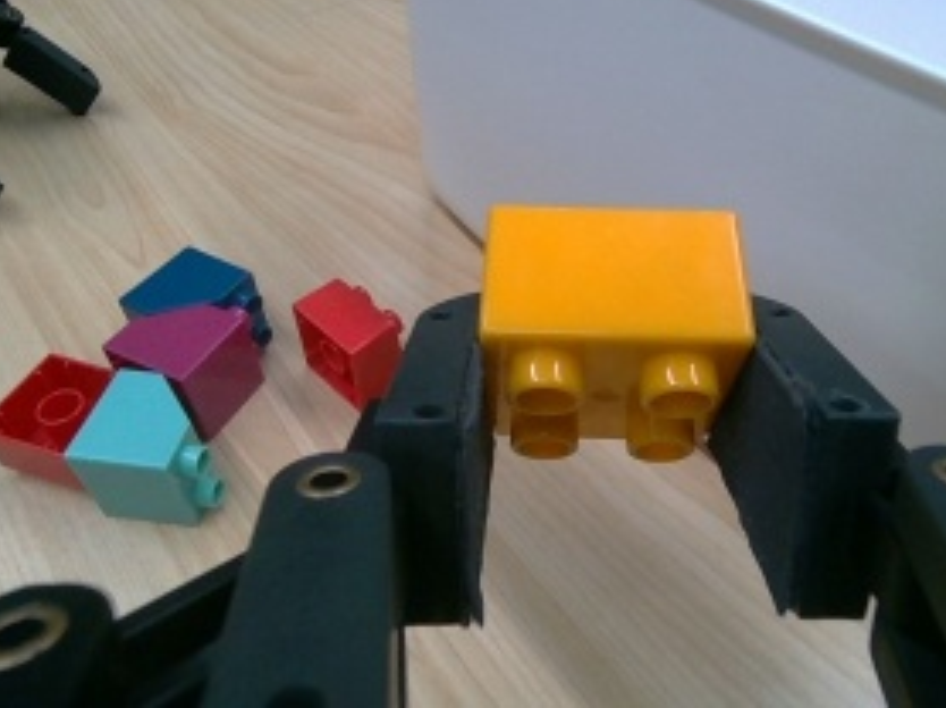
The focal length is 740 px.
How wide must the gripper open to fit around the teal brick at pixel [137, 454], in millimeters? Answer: 34 millimeters
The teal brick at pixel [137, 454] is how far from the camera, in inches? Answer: 7.8 inches
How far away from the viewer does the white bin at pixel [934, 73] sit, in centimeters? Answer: 12.6 centimeters
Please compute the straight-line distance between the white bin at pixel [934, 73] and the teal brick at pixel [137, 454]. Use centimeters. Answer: 20.6 centimeters
